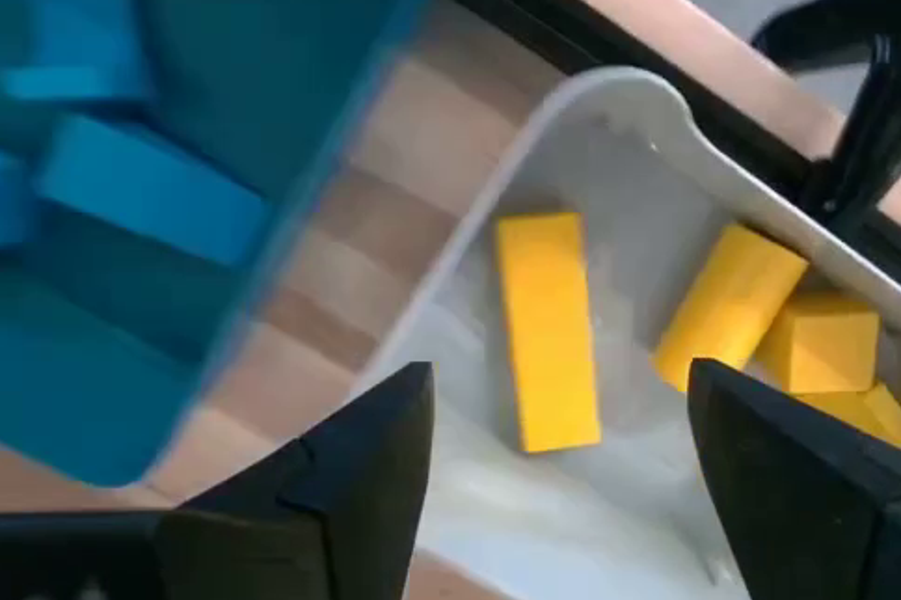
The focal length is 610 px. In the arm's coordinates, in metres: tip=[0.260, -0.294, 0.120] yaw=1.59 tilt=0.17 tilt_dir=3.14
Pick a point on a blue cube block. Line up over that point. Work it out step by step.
Blue cube block: at (120, 176)
Going straight down, the gripper lands at: (537, 276)
Error right in the image ≈ -0.140 m
Error up in the image ≈ 0.036 m
Image right, in the arm's axes = (cos(yaw), sin(yaw)) = (cos(1.59), sin(1.59)) = (-0.019, 1.000)
Image up, in the arm's axes = (-sin(yaw), cos(yaw)) = (-1.000, -0.019)
Move = error right × image right + error up × image up = -0.140 × (-0.019, 1.000) + 0.036 × (-1.000, -0.019) = (-0.033, -0.141) m
Goal = tip + move = (0.260, -0.294) + (-0.033, -0.141) = (0.227, -0.435) m
Length of the move = √((-0.033)² + (-0.141)²) = 0.145 m
Lined up before moving (within 0.02 m)? 0.145 ≥ 0.02, so no
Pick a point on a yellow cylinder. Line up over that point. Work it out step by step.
Yellow cylinder: at (753, 271)
Going straight down, the gripper lands at: (537, 276)
Error right in the image ≈ 0.076 m
Error up in the image ≈ 0.003 m
Image right, in the arm's axes = (cos(yaw), sin(yaw)) = (cos(1.59), sin(1.59)) = (-0.019, 1.000)
Image up, in the arm's axes = (-sin(yaw), cos(yaw)) = (-1.000, -0.019)
Move = error right × image right + error up × image up = 0.076 × (-0.019, 1.000) + 0.003 × (-1.000, -0.019) = (-0.004, 0.076) m
Goal = tip + move = (0.260, -0.294) + (-0.004, 0.076) = (0.256, -0.218) m
Length of the move = √((-0.004)² + 0.076²) = 0.076 m
Lined up before moving (within 0.02 m)? 0.076 ≥ 0.02, so no
